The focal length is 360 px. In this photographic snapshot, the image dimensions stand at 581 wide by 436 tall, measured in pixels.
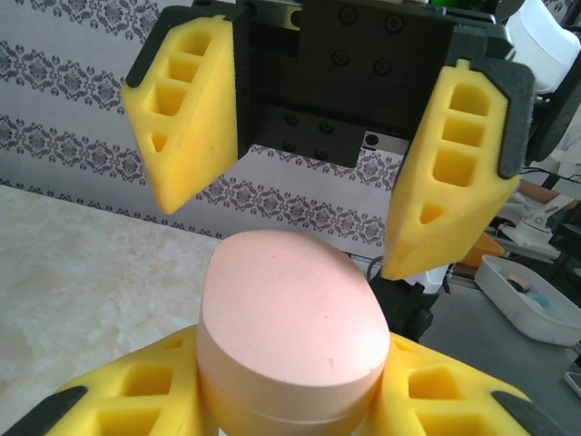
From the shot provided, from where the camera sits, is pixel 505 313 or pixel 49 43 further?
pixel 505 313

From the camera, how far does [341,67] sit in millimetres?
138

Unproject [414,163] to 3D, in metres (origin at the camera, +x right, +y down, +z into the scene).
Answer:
(0.036, -0.016, 0.098)

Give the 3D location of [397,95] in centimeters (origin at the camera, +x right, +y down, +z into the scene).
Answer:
(4.4, -4.9, 14.0)

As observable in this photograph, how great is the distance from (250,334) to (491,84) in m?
0.10

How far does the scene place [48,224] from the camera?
58.8cm

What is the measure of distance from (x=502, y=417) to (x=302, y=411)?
0.03 m

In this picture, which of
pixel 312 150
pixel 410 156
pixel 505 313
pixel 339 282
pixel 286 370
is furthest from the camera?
pixel 505 313

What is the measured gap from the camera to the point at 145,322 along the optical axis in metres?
0.47

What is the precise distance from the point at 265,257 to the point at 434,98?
2.63 inches

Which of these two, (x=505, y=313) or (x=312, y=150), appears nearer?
(x=312, y=150)

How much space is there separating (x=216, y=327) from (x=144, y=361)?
1.9 cm

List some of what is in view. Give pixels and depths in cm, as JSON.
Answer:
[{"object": "case", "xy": [290, 318], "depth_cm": 7.0}]

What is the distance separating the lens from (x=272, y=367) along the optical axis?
60 mm

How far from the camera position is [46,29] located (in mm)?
613

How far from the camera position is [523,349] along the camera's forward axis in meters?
0.68

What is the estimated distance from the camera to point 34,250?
524 mm

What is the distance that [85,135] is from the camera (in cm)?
69.3
